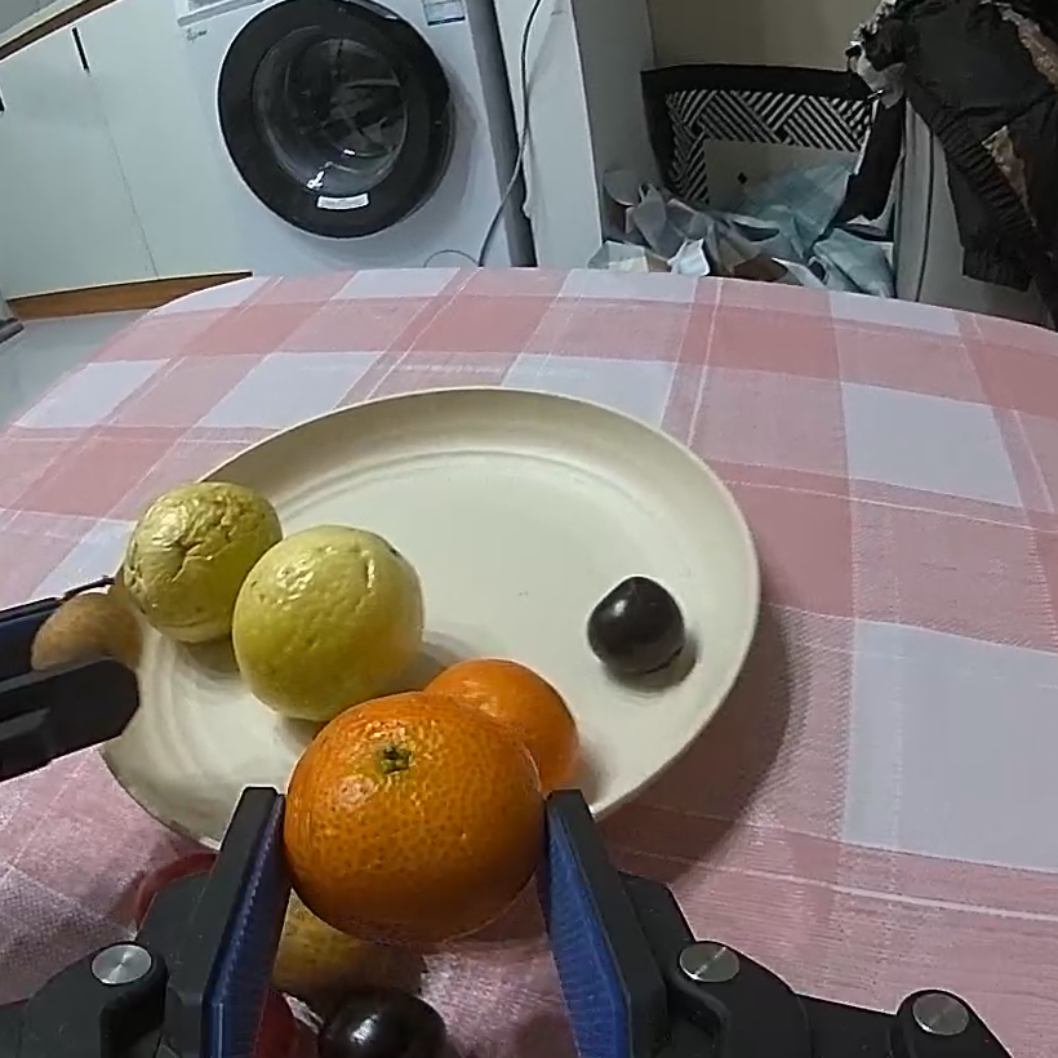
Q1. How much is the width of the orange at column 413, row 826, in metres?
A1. 0.037 metres.

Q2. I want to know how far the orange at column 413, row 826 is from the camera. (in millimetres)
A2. 103 millimetres.

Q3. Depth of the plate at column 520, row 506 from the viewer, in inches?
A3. 10.5 inches.

